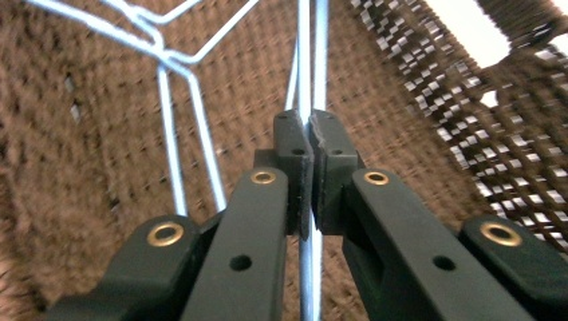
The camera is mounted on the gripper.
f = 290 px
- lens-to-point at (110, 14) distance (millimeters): 224
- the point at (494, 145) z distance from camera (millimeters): 206
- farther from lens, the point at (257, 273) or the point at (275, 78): point at (275, 78)
